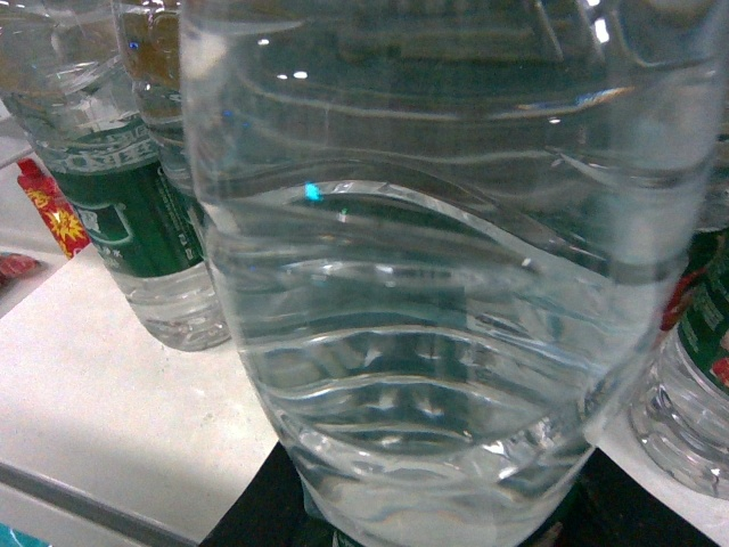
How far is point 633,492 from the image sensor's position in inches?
2.63

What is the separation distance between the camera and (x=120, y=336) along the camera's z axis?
268mm

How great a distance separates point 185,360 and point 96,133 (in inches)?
5.12

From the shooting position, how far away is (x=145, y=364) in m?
0.251

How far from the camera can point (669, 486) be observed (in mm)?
191

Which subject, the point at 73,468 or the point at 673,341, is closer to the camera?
the point at 673,341

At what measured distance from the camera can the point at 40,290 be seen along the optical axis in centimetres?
30.4

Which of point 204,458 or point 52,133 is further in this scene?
point 204,458

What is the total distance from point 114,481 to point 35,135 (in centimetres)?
14.9

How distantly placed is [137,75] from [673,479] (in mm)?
252

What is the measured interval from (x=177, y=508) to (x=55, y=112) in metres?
0.163

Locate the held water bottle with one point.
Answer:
(434, 286)

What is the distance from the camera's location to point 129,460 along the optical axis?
212 mm

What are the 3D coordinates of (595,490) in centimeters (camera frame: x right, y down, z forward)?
(3.2, 3.1, 6.7)

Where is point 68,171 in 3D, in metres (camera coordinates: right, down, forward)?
(-0.116, -0.041, 0.174)

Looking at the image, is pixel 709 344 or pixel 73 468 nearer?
pixel 709 344

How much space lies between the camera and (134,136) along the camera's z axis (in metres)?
0.168

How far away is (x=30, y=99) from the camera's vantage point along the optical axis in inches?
6.23
